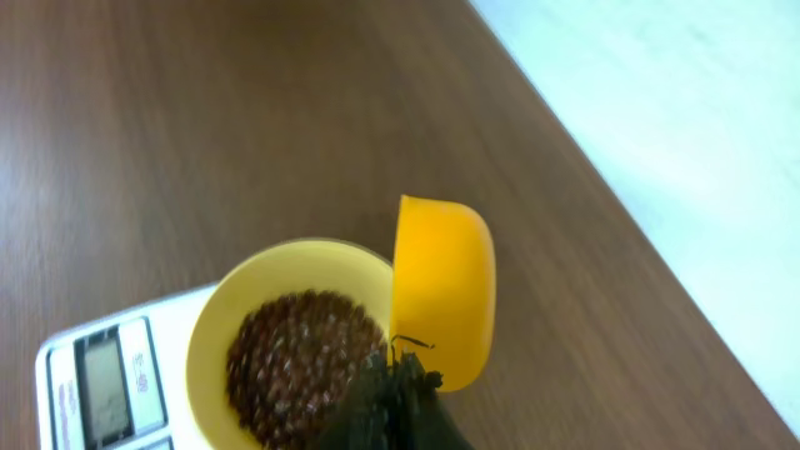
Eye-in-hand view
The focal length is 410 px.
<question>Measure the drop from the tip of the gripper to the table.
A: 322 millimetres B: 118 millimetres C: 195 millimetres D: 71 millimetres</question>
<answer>C</answer>
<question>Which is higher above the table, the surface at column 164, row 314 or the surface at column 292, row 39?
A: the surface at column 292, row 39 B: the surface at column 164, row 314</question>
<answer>B</answer>
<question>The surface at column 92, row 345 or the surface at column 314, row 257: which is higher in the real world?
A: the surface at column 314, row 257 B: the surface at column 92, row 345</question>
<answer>A</answer>
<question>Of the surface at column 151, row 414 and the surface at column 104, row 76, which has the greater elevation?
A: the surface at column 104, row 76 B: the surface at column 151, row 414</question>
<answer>B</answer>
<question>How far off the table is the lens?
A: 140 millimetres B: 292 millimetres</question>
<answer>B</answer>
